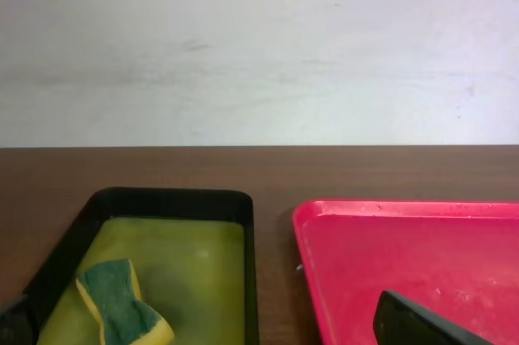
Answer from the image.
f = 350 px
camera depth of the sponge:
25.9 cm
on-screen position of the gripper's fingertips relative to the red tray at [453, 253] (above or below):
Below
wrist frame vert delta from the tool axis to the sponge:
Down: 13.7 cm
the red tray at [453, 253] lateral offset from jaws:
Right: 26.0 cm
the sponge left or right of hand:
Left
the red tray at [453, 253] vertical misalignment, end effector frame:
Down: 14.6 cm
